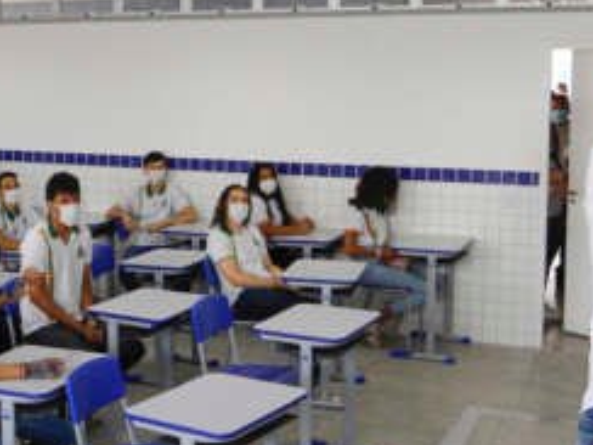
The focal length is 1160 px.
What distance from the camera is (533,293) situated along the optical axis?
9371 millimetres

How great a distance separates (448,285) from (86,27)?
3.99 meters

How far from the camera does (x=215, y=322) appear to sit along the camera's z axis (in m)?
6.10

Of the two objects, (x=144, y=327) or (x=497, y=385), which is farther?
(x=497, y=385)

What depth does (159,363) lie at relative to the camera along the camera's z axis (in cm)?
715

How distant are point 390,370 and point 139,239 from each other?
266cm

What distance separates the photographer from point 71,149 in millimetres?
10714

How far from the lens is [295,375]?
6.27 m

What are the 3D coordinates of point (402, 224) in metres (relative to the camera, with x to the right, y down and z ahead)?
(0.84, 0.03, 9.69)

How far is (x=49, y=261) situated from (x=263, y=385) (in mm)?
2524

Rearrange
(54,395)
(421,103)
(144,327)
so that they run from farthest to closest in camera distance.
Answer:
(421,103) → (144,327) → (54,395)

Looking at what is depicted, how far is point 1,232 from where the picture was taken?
8653 millimetres

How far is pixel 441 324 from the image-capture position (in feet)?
31.4

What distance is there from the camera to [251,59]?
1000 cm

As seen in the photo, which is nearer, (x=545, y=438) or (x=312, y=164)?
(x=545, y=438)

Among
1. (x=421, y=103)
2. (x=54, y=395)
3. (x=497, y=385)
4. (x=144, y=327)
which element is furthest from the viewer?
(x=421, y=103)

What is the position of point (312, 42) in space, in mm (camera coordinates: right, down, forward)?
(105, -1477, 9778)

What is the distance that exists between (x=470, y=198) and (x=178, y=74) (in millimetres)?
2761

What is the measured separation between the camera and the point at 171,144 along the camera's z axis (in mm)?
10373

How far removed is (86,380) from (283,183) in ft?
18.4

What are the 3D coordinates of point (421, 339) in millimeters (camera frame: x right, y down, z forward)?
(957, 921, 9248)

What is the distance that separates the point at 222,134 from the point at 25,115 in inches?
80.4

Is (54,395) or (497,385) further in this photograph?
(497,385)
